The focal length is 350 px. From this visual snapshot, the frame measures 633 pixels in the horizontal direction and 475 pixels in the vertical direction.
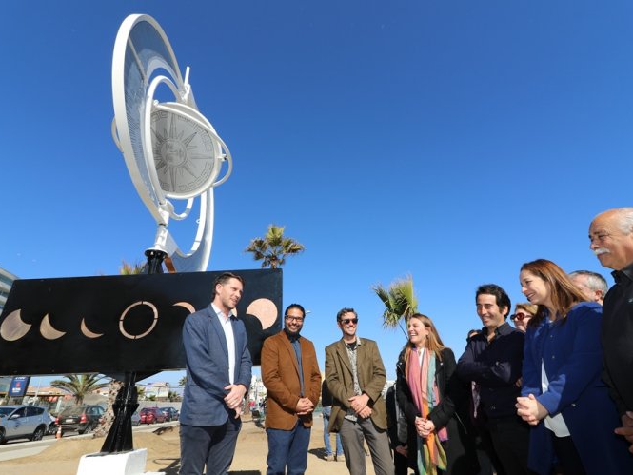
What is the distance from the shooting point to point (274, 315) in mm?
4662

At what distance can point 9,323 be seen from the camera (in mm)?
4735

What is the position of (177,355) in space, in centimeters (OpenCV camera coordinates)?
(-179, 152, 452)

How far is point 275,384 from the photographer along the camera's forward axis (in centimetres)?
329

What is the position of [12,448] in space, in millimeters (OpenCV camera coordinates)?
(-10826, 7539, 12557)

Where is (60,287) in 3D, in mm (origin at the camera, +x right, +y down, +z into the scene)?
(-3613, 714, 4964)

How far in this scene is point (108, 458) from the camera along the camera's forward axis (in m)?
3.61

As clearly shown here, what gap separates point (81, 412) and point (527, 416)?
78.0ft

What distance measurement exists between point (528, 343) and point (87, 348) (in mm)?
5056

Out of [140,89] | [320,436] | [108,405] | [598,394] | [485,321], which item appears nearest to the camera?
[598,394]

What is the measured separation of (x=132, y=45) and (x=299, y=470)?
277 inches

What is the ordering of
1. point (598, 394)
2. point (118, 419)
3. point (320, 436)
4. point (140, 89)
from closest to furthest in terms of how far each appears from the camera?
point (598, 394) < point (118, 419) < point (140, 89) < point (320, 436)

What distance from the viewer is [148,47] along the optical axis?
718cm

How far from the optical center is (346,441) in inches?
138

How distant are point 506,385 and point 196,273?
4.00 metres

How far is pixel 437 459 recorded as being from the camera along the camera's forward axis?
310cm

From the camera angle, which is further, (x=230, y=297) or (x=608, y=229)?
(x=230, y=297)

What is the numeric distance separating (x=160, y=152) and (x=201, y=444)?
678cm

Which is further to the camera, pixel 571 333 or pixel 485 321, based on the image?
pixel 485 321

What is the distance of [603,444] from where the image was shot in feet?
5.99

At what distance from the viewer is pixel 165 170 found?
314 inches

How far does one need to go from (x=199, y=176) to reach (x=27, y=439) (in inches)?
674
